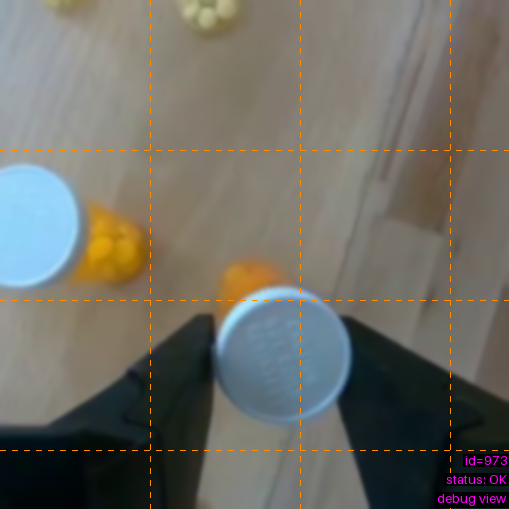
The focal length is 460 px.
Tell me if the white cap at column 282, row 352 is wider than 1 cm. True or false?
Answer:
True
